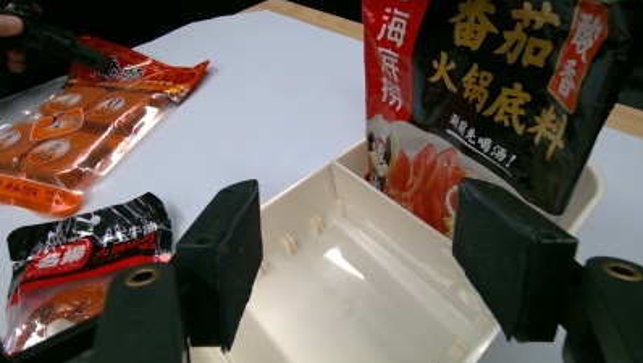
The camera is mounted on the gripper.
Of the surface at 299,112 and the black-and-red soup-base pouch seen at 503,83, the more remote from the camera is the surface at 299,112.
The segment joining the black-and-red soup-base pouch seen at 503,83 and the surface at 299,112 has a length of 264 millimetres.
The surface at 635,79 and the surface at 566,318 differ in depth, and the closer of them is the surface at 566,318.
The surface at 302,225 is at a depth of 252 millimetres.
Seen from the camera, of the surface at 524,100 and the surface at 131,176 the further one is the surface at 131,176.
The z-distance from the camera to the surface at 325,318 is 221 millimetres.
